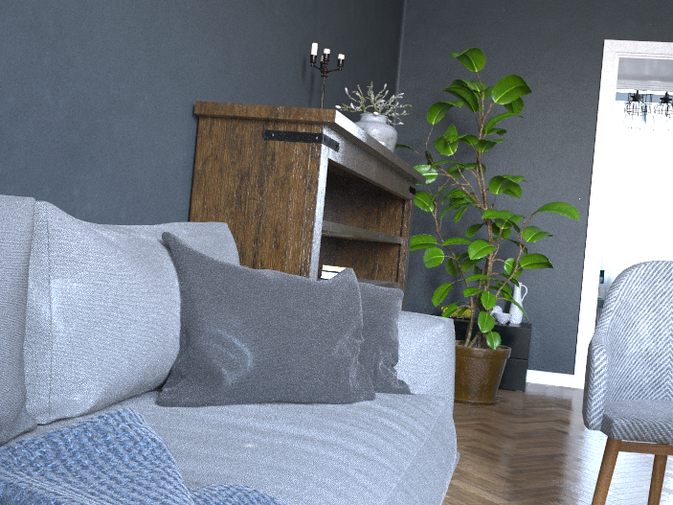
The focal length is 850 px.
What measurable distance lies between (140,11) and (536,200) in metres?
3.75

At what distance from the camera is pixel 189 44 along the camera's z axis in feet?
8.59

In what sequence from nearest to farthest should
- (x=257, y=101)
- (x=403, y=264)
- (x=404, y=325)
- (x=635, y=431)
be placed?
(x=635, y=431) → (x=404, y=325) → (x=257, y=101) → (x=403, y=264)

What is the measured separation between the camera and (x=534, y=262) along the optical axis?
14.5ft

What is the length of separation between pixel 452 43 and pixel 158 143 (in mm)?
3649

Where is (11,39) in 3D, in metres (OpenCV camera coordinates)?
(-0.67, -0.44, 1.80)

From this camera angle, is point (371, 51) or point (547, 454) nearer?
point (547, 454)

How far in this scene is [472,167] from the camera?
469 centimetres

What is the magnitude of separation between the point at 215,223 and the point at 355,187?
2.19 metres

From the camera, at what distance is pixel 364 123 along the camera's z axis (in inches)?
156

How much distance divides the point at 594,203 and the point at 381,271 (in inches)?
72.2

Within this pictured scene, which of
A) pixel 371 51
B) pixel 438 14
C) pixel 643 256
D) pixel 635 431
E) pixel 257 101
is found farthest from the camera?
pixel 643 256

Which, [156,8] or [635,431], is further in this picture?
[156,8]

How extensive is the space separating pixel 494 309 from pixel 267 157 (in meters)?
3.03

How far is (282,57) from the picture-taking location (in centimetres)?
347

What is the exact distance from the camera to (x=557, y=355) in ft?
18.1

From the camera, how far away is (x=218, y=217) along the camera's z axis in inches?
105

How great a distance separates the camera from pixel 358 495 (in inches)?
51.3

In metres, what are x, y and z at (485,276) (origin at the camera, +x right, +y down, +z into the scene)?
(0.78, 0.12, 4.39)

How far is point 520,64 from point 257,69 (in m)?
2.89

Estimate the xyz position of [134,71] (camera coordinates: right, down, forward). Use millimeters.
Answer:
(-540, -485, 2313)

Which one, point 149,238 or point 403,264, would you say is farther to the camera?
point 403,264

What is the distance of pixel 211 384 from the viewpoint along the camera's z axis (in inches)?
65.9
